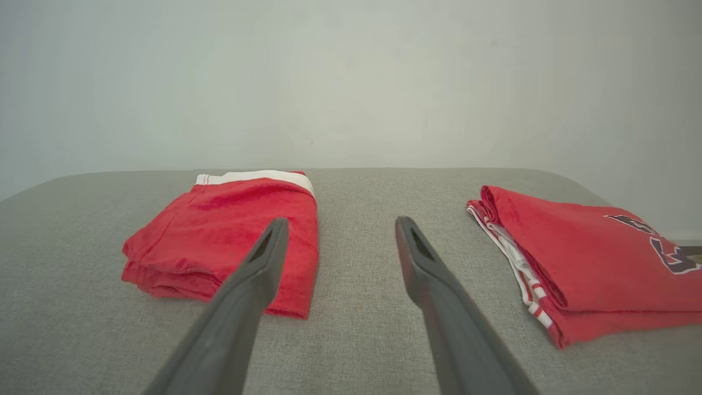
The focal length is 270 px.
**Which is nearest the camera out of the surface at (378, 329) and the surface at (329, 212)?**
The surface at (378, 329).

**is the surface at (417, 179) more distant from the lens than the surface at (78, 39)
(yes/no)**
No.

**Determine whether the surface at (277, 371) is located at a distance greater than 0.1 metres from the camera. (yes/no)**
Yes.

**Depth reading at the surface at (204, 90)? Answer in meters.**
0.596 metres.

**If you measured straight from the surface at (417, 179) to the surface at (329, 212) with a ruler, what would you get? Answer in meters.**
0.172 metres.

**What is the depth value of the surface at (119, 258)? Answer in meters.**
0.279 metres.

